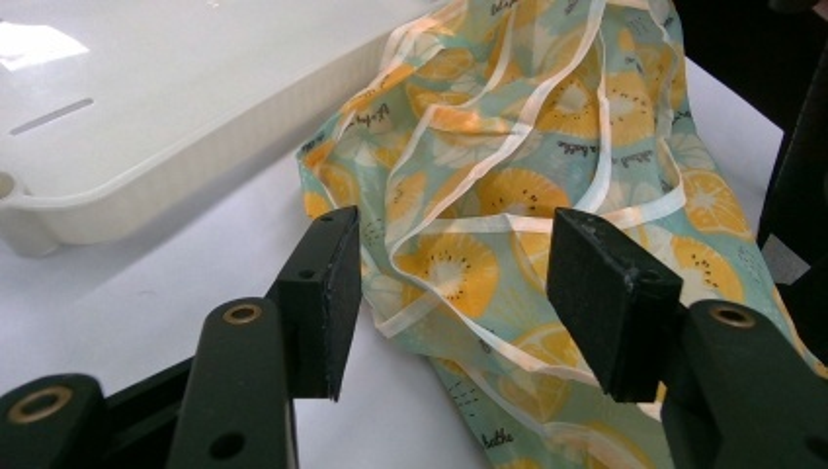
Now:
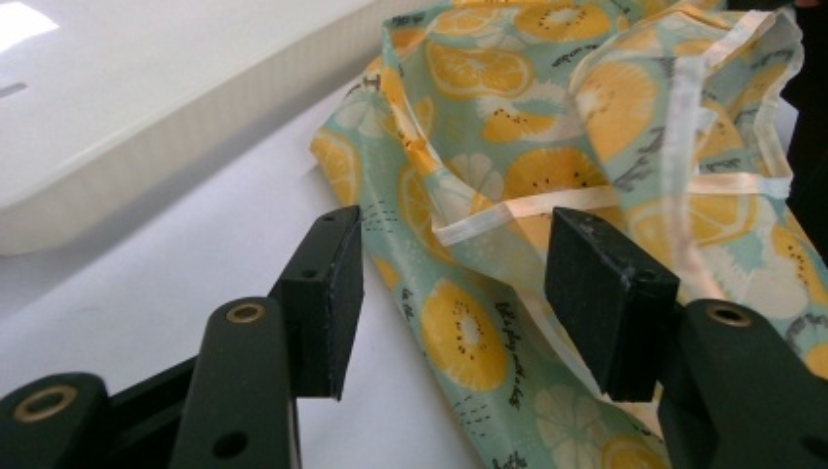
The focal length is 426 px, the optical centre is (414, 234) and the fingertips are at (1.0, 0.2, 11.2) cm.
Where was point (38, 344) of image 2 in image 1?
[106, 321]
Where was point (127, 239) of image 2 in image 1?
[178, 233]
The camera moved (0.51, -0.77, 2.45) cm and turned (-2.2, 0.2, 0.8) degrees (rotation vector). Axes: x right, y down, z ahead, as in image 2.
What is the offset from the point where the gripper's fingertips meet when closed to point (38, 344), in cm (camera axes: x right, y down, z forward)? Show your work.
In image 1: (106, 321)
Lens distortion: small
Corrected for the turn = (106, 321) rotated by (2.2, -0.2, -0.8) degrees = (107, 309)
Disparity in x = 107 - 38 = 69 px
Pixels from centre = 107 - 414 = -307 px
Depth = (focal length * move right - pixels from centre * move ahead) / disparity = (426 * 0.51 - (-307) * 2.45) / 69 = (217.26 - (-752.15)) / 69 = 969.41 / 69 = 14.0 cm
Right of the camera: about -12.5 cm
Down from the camera: about 3.7 cm
From the fingertips = (right, down, depth) - fingertips = (-12.5, 3.7, 14.0) - (1.0, 0.2, 11.2) = (-13.5, 3.5, 2.8) cm
Would the fingertips close on that exact spot? no
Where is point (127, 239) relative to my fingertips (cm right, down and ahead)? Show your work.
In image 1: (178, 233)
Lens distortion: small
Corrected for the turn = (178, 233) rotated by (2.2, -0.2, -0.8) degrees = (176, 220)
Disparity in x = 176 - 127 = 49 px
Pixels from centre = 176 - 414 = -238 px
Depth = (focal length * move right - pixels from centre * move ahead) / disparity = (426 * 0.51 - (-238) * 2.45) / 49 = (217.26 - (-583.1)) / 49 = 800.36 / 49 = 16.3 cm
Right of the camera = (x - centre x) * depth / focal length = (127 - 414) * 16.3 / 426 = -11.0 cm
Down from the camera = (y - centre y) * depth / focal length = (239 - 234) * 16.3 / 426 = 0.2 cm
From the fingertips = (right, down, depth) - fingertips = (-11.0, 0.2, 16.3) - (1.0, 0.2, 11.2) = (-12.0, 0.0, 5.1) cm
Would the fingertips close on that exact spot? no
